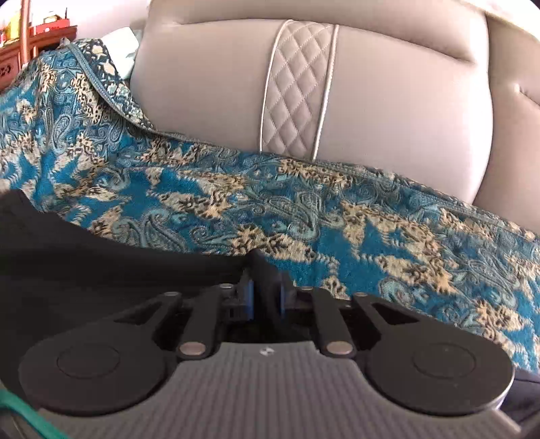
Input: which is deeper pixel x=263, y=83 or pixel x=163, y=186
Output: pixel x=263, y=83
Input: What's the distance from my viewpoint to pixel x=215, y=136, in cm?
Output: 38.0
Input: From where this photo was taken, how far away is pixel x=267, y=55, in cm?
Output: 31.2
